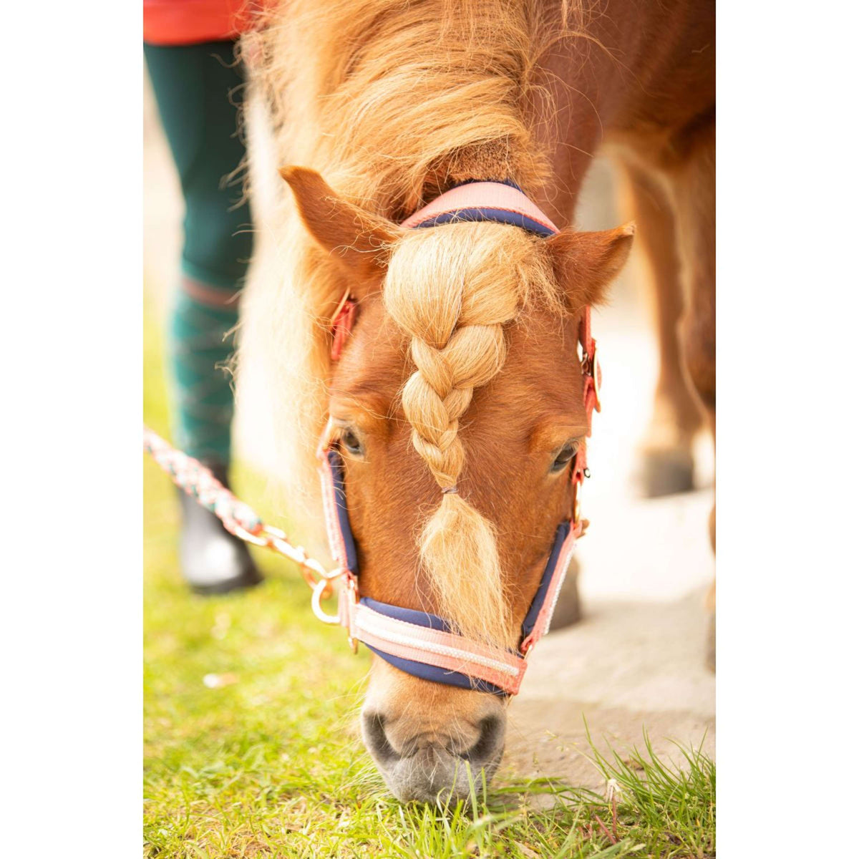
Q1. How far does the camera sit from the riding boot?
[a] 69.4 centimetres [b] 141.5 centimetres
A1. b

